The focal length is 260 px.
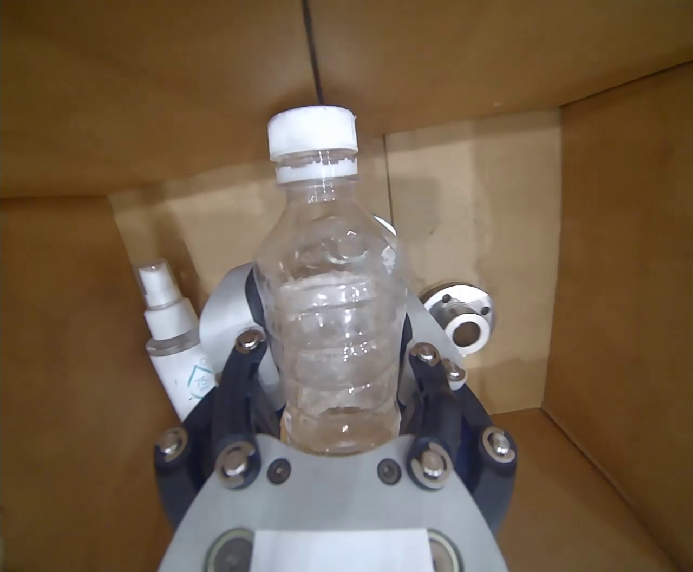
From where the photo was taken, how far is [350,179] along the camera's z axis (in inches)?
3.76

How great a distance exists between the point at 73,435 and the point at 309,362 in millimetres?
136

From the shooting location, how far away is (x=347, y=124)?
89mm

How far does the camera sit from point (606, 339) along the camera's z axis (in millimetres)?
142

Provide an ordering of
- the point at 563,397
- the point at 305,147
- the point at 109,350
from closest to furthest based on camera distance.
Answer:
the point at 305,147 → the point at 109,350 → the point at 563,397

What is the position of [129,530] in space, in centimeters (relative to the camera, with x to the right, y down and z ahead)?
(-12.0, 13.9, 13.3)

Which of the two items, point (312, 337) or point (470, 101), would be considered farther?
point (470, 101)

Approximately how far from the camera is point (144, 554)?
0.136m

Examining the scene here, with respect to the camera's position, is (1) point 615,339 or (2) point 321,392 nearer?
(2) point 321,392

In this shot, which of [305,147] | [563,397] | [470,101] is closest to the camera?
[305,147]

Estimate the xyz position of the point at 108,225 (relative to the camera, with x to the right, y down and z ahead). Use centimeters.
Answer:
(-14.7, -4.1, 15.9)

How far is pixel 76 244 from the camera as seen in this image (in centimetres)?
13.7

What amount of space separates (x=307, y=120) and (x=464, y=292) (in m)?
0.145

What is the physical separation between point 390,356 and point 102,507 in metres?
0.174

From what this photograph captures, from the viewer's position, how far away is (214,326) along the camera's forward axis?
100 millimetres

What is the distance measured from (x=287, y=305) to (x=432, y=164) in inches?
5.29

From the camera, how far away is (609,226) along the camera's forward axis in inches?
5.11

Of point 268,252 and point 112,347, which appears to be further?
point 112,347

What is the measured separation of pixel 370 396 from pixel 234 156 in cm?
13.8

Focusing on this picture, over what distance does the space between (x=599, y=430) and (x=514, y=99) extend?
0.677 feet

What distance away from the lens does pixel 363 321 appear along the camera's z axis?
0.088m

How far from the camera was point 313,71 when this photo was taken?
0.236ft

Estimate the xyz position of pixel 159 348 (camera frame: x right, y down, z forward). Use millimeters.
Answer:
(-106, 35, 152)
